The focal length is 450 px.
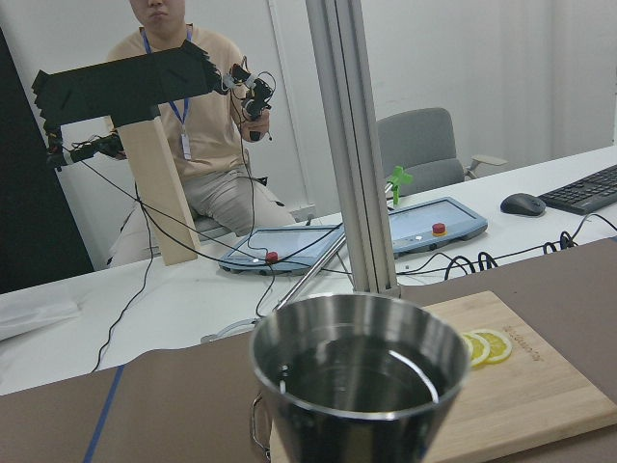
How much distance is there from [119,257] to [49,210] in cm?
112.0

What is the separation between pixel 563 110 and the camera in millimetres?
2297

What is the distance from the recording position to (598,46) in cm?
201.6

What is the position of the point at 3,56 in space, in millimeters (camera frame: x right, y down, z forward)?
(-1415, -822, 2060)

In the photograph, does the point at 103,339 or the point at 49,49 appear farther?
the point at 49,49

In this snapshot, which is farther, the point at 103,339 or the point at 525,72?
the point at 525,72

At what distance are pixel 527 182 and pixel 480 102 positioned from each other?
1.542m

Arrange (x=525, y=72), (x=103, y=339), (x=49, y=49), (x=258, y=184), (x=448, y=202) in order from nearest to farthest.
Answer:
(x=103, y=339)
(x=448, y=202)
(x=258, y=184)
(x=49, y=49)
(x=525, y=72)

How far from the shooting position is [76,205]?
7.937ft

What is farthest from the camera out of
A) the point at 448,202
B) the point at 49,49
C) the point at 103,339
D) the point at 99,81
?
the point at 49,49

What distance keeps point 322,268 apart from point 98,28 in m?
1.913

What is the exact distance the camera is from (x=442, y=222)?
3.593 ft

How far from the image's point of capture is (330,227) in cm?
120.3

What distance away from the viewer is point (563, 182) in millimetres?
1252

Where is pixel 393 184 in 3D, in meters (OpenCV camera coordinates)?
(0.240, -0.140, 1.271)

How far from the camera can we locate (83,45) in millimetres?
2199

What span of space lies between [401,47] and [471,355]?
90.89 inches

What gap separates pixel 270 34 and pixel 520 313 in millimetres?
2146

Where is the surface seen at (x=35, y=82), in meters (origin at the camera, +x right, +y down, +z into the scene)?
(-0.654, -0.362, 1.067)

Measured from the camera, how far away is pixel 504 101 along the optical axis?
8.792ft

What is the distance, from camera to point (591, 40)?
203.5 cm

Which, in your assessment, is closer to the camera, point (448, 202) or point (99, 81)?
point (99, 81)

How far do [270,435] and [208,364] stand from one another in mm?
192
